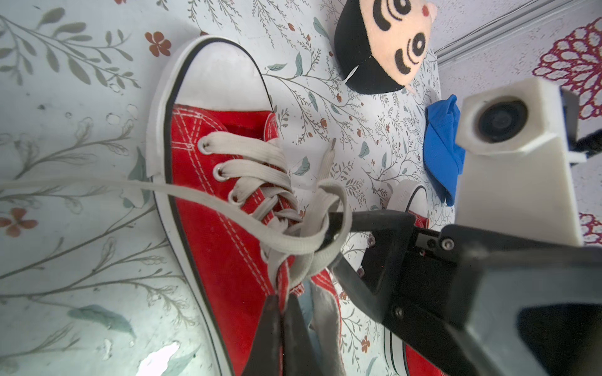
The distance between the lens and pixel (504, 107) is 10 cm.
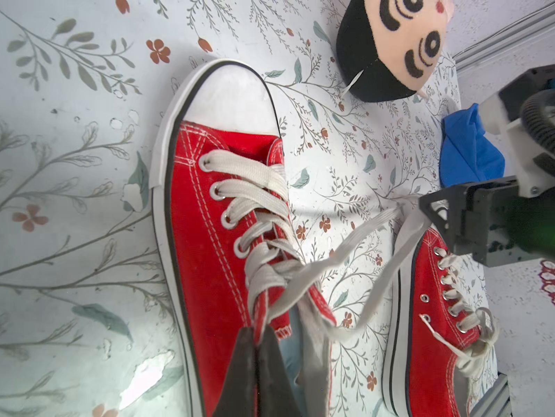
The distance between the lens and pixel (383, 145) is 32 cm.
